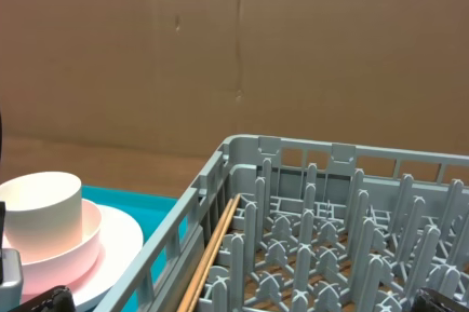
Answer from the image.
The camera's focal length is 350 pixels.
> If the gripper moved a little to the right in this view, would it get closer to the white cup?
no
> After flipping this image so top swaps with bottom, is the teal tray @ 147,207 on the left or right?
left
> Which way, left or right, is the correct direction to pan the camera to centre the white cup?
left
> To get the teal tray @ 147,207 out of the picture by the shortest sideways route, do I slide it left or right?
left
